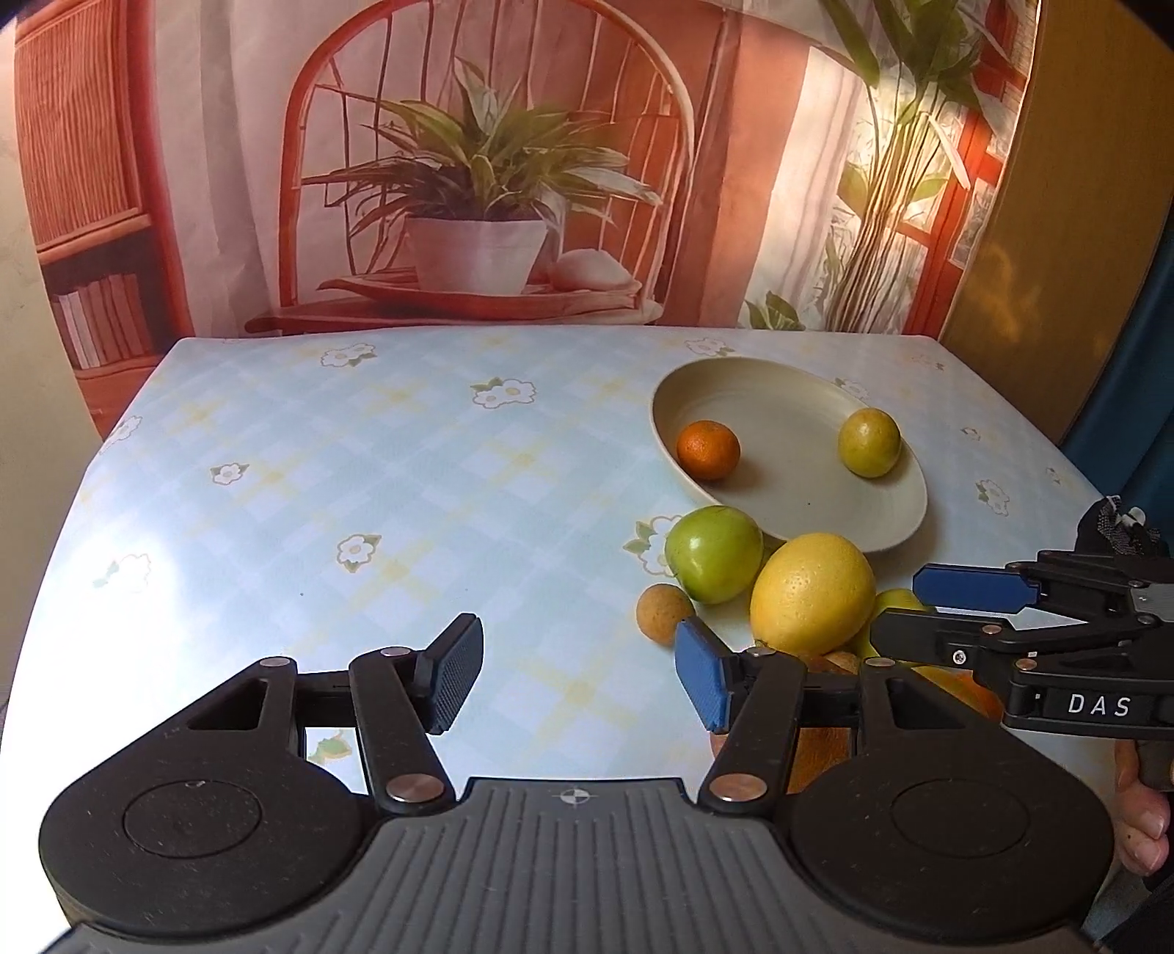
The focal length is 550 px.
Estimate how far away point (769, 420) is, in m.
0.379
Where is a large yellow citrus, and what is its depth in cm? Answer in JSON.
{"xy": [813, 594], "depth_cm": 21.7}
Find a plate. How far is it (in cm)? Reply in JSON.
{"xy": [784, 415], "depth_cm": 38.5}
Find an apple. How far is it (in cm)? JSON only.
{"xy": [715, 544], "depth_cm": 24.1}
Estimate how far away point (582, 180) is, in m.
0.473
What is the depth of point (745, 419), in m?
0.375
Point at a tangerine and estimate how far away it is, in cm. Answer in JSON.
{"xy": [706, 448], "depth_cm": 30.8}
